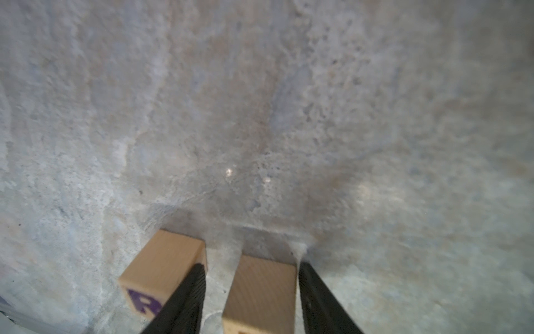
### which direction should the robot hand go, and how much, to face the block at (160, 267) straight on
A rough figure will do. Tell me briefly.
Translate 5 cm left and 1 cm up.

